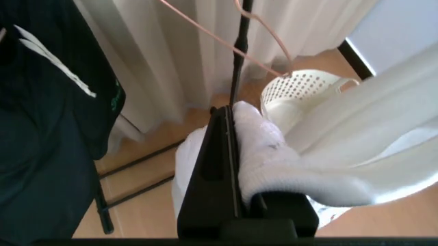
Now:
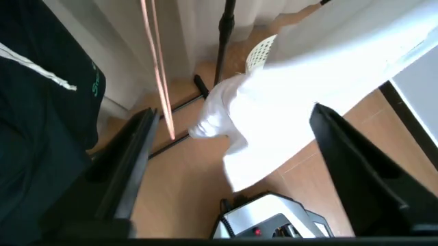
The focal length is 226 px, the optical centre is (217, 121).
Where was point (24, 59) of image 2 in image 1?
[57, 59]
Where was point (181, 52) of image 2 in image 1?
[200, 82]
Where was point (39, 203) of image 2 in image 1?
[38, 200]
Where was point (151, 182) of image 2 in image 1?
[155, 210]
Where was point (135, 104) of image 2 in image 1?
[151, 129]
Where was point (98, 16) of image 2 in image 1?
[127, 39]
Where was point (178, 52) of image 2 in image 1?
[197, 82]
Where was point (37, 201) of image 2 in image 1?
[36, 197]
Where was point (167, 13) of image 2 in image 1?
[189, 43]
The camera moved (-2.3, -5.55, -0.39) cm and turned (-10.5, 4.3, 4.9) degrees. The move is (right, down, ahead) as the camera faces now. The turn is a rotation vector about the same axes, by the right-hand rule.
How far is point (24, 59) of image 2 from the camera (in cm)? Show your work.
Same point in image 1: (57, 59)
Lens distortion: small
Corrected for the turn = (57, 59) rotated by (10.5, -4.3, -4.9) degrees = (10, 23)
Shift in y = 23 - 59 = -36 px
Pixels from centre = 23 - 121 = -98 px
Depth = (focal length * move down - pixels from centre * move ahead) / shift = (226 * (-5.55) - (-98) * (-0.39)) / (-36) = (-1254.3 - 38.22) / (-36) = -1292.52 / (-36) = 35.9 cm
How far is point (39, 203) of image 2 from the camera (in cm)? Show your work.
Same point in image 1: (38, 200)
Lens distortion: small
Corrected for the turn = (38, 200) rotated by (10.5, -4.3, -4.9) degrees = (25, 175)
Shift in y = 175 - 203 = -28 px
Pixels from centre = 175 - 121 = 54 px
Depth = (focal length * move down - pixels from centre * move ahead) / shift = (226 * (-5.55) - 54 * (-0.39)) / (-28) = (-1254.3 - (-21.06)) / (-28) = -1233.24 / (-28) = 44.0 cm
